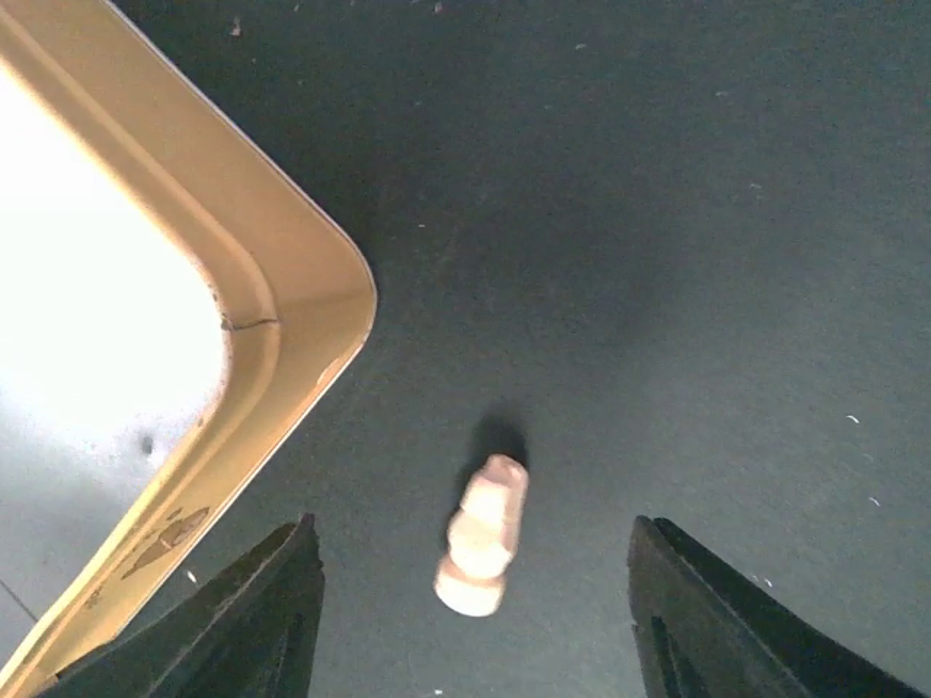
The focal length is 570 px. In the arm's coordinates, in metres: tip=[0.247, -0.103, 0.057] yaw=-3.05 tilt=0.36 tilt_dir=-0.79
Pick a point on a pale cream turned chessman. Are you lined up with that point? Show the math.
Pale cream turned chessman: at (483, 534)
Where the gripper would land: (522, 446)
Gap right in the picture ≈ -0.008 m
Gap up in the picture ≈ -0.017 m
Picture right, in the arm's axes = (cos(yaw), sin(yaw)) = (cos(-3.05), sin(-3.05)) = (-0.996, -0.091)
Picture up, in the arm's axes = (-sin(yaw), cos(yaw)) = (0.091, -0.996)
Move = gap right · picture right + gap up · picture up = -0.008 · (-0.996, -0.091) + (-0.017) · (0.091, -0.996) = (0.006, 0.018) m
New position = tip + move = (0.247, -0.103) + (0.006, 0.018) = (0.253, -0.085) m
Length of the move = √(0.006² + 0.018²) = 0.019 m
Lined up (within 0.02 m)? 0.019 < 0.02, so yes
